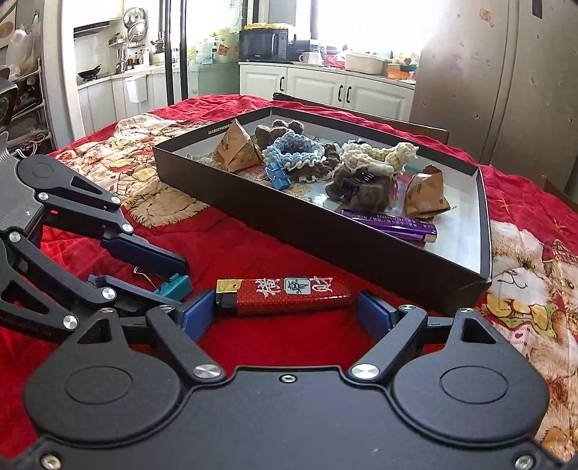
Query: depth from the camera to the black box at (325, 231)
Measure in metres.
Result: 0.173m
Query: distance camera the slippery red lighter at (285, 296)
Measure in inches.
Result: 6.0in
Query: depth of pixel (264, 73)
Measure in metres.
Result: 1.758m
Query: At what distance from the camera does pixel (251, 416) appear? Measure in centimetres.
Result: 4.2cm
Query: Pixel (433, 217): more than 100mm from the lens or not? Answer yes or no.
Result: yes
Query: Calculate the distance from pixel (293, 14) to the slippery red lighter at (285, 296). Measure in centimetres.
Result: 237.9cm
